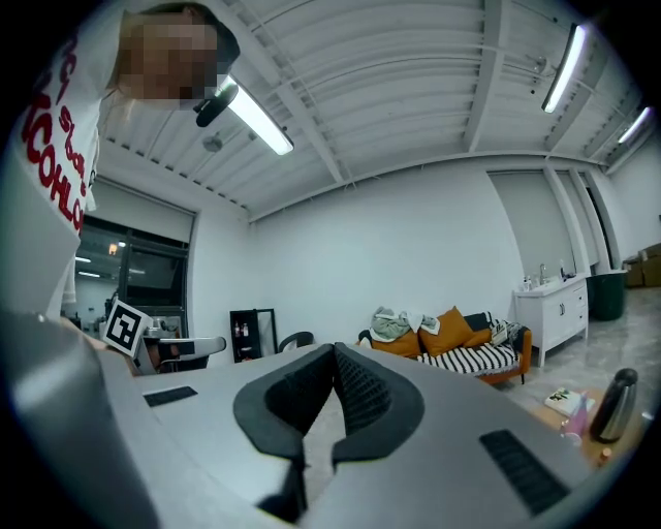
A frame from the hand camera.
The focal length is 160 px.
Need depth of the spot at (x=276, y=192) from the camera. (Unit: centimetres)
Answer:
243.8 cm.
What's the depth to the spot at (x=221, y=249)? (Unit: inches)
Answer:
86.4 in.
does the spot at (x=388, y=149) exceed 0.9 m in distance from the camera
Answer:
Yes.
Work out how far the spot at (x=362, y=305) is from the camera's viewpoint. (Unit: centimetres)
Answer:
193.4 cm.
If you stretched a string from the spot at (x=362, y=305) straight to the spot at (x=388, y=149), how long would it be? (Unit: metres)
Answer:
2.133 m.
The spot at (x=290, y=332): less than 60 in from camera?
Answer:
No.
